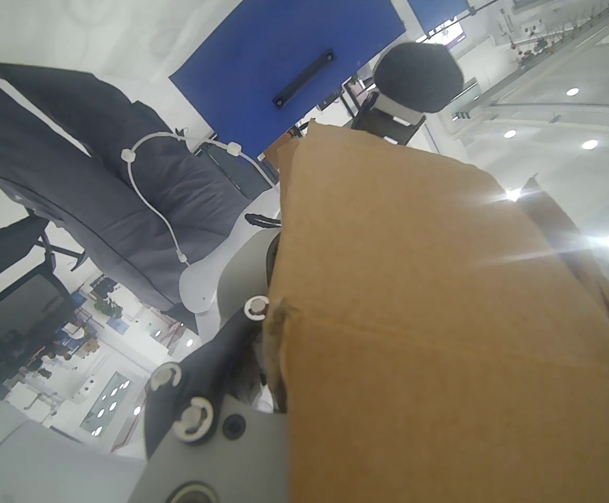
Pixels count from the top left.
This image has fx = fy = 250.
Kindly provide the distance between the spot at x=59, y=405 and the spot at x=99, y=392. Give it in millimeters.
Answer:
663
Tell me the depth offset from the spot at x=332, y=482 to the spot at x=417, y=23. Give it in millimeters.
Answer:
4146
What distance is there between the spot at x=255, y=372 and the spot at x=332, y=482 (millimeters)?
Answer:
37
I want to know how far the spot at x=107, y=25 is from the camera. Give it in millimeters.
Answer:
217
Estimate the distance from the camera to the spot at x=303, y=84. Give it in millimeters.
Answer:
468
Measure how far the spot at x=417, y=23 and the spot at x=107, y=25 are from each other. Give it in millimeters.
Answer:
5845
